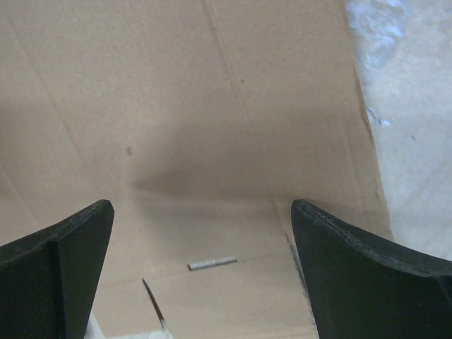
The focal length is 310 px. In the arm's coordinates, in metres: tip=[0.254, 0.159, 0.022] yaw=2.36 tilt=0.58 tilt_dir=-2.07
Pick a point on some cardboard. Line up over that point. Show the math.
Cardboard: pixel (170, 107)
Spot straight below the gripper: (205, 195)
Offset right in the image ≈ -0.017 m
Offset up in the image ≈ 0.045 m
Image right, in the arm's axes = (cos(yaw), sin(yaw)) = (cos(2.36), sin(2.36)) = (-0.710, 0.704)
Image up, in the arm's axes = (-sin(yaw), cos(yaw)) = (-0.704, -0.710)
Move = offset right · image right + offset up · image up = -0.017 · (-0.710, 0.704) + 0.045 · (-0.704, -0.710) = (-0.020, -0.044) m
Goal = tip + move = (0.254, 0.159) + (-0.020, -0.044) = (0.234, 0.115) m
Length of the move = √((-0.020)² + (-0.044)²) = 0.048 m
Already lined up (within 0.02 m)? 0.048 ≥ 0.02, so no
